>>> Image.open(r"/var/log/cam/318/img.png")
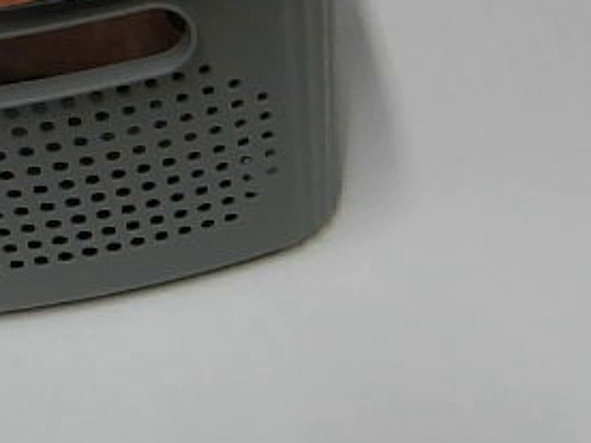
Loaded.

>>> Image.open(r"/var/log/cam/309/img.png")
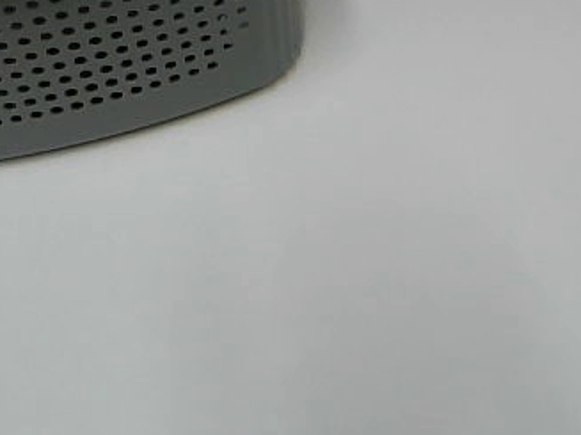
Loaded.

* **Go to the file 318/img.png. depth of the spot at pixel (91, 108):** 15 inches
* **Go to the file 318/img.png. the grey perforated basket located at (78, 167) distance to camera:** 16 inches
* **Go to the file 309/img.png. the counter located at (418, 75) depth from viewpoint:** 19 inches
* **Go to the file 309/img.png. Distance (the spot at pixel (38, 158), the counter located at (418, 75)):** 8 inches
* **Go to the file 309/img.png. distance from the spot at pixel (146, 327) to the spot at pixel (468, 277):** 6 inches
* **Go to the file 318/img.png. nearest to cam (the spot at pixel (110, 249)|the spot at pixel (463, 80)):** the spot at pixel (110, 249)
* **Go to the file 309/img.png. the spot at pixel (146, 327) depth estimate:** 16 inches
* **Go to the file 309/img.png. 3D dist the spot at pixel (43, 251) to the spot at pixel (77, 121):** 3 inches
